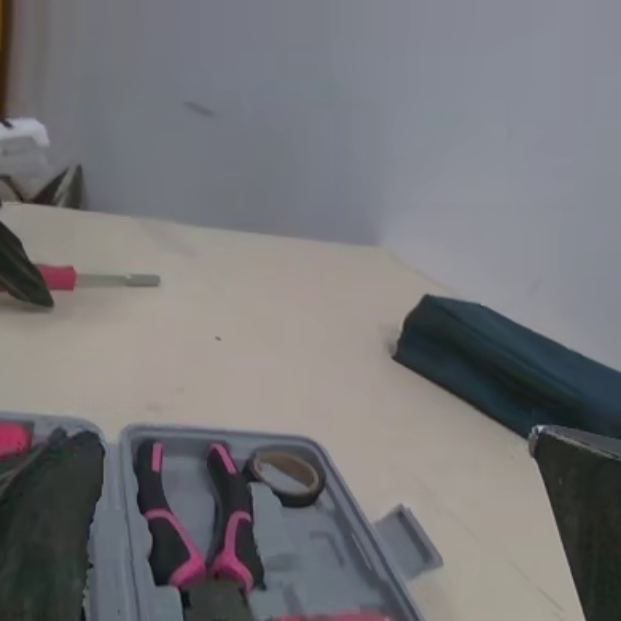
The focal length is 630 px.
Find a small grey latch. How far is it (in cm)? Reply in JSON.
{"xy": [402, 534], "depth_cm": 31.2}
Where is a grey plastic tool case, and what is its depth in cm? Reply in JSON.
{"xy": [331, 564], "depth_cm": 30.3}
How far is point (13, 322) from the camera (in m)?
0.441
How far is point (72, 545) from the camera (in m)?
0.087
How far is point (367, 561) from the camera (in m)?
0.307
